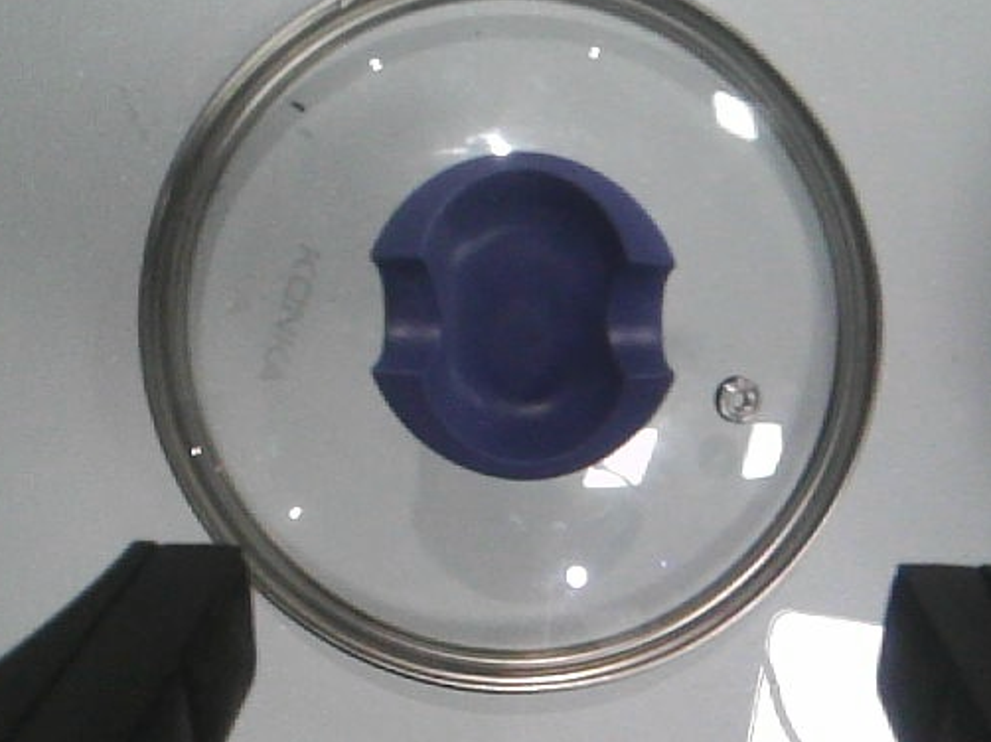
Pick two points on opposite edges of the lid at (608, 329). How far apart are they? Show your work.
True size ≈ 17.7 cm
Edges: (141, 329), (877, 329)
Size in the image = 877 - 141 = 736 px
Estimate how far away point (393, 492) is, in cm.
23.7
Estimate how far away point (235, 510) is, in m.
0.232
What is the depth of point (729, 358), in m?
0.241
